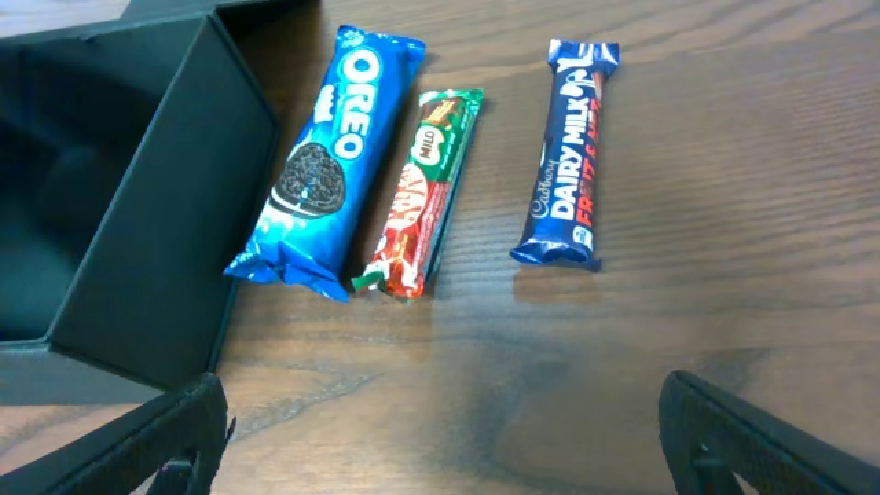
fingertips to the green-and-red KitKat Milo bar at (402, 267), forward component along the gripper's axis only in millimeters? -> 101 mm
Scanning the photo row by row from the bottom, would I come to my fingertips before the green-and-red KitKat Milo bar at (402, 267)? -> yes
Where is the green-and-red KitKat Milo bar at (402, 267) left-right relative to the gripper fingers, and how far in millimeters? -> 15 mm to the left
